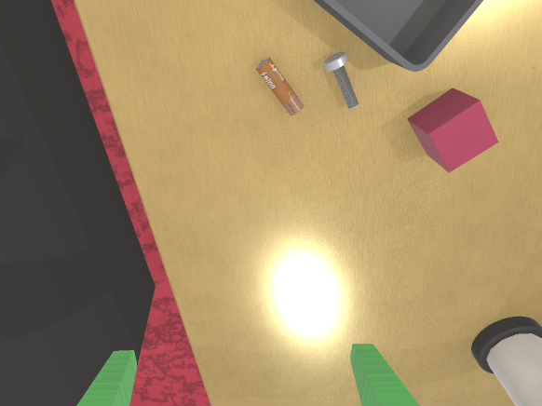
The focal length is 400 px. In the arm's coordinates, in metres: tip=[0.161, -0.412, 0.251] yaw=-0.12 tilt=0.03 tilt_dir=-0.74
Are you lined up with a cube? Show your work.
Cube: pixel (453, 128)
Spot straight below the gripper: (231, 131)
Error right in the image ≈ 0.180 m
Error up in the image ≈ 0.012 m
Image right, in the arm's axes = (cos(yaw), sin(yaw)) = (cos(-0.12), sin(-0.12)) = (0.993, -0.120)
Image up, in the arm's axes = (-sin(yaw), cos(yaw)) = (0.120, 0.993)
Move = error right × image right + error up × image up = 0.180 × (0.993, -0.120) + 0.012 × (0.120, 0.993) = (0.180, -0.010) m
New position = tip + move = (0.161, -0.412) + (0.180, -0.010) = (0.341, -0.422) m
Distance to move = √(0.180² + (-0.010)²) = 0.180 m
Lined up (within 0.02 m)? 0.180 ≥ 0.02, so no
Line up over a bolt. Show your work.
Bolt: pixel (342, 77)
Spot straight below the gripper: (231, 131)
Error right in the image ≈ 0.093 m
Error up in the image ≈ 0.047 m
Image right, in the arm's axes = (cos(yaw), sin(yaw)) = (cos(-0.12), sin(-0.12)) = (0.993, -0.120)
Image up, in the arm's axes = (-sin(yaw), cos(yaw)) = (0.120, 0.993)
Move = error right × image right + error up × image up = 0.093 × (0.993, -0.120) + 0.047 × (0.120, 0.993) = (0.098, 0.036) m
New position = tip + move = (0.161, -0.412) + (0.098, 0.036) = (0.259, -0.376) m
Distance to move = √(0.098² + 0.036²) = 0.104 m
Lined up before the move (within 0.02 m)? 0.104 ≥ 0.02, so no
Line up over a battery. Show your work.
Battery: pixel (279, 87)
Spot straight below the gripper: (231, 131)
Error right in the image ≈ 0.041 m
Error up in the image ≈ 0.041 m
Image right, in the arm's axes = (cos(yaw), sin(yaw)) = (cos(-0.12), sin(-0.12)) = (0.993, -0.120)
Image up, in the arm's axes = (-sin(yaw), cos(yaw)) = (0.120, 0.993)
Move = error right × image right + error up × image up = 0.041 × (0.993, -0.120) + 0.041 × (0.120, 0.993) = (0.046, 0.036) m
New position = tip + move = (0.161, -0.412) + (0.046, 0.036) = (0.207, -0.376) m
Distance to move = √(0.046² + 0.036²) = 0.058 m
Lined up before the move (within 0.02 m)? 0.058 ≥ 0.02, so no
